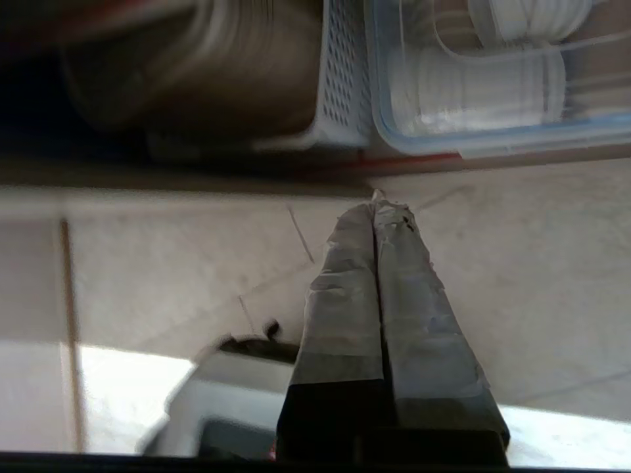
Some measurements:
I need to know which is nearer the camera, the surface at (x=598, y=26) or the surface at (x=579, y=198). surface at (x=598, y=26)
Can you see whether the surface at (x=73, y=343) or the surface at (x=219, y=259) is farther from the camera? surface at (x=73, y=343)
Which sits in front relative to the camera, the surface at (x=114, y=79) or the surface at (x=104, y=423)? surface at (x=114, y=79)
